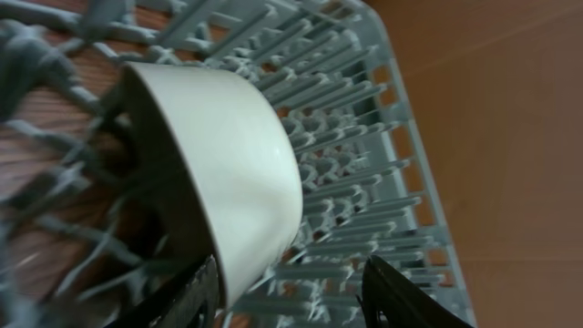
The vertical component of the white bowl at (203,117)'s offset from the gripper axis, in the wrist image, is 1.6 inches up.
The side of the gripper that the white bowl at (203,117) is on is the left.
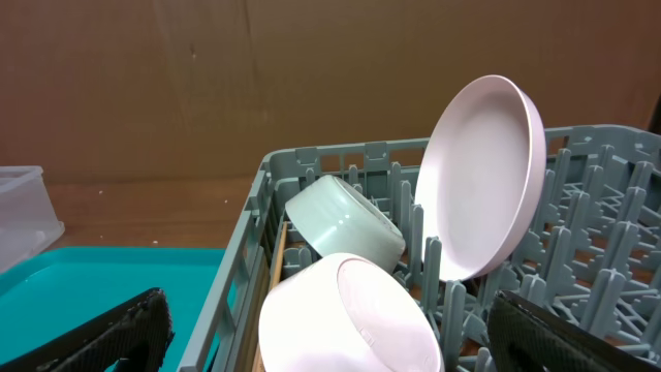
The vertical component of the white bowl at (343,321)'s offset from the gripper axis, in the wrist image, is 2.2 inches down.
The side of the gripper that the pink plate at (480,179) is on is the right.
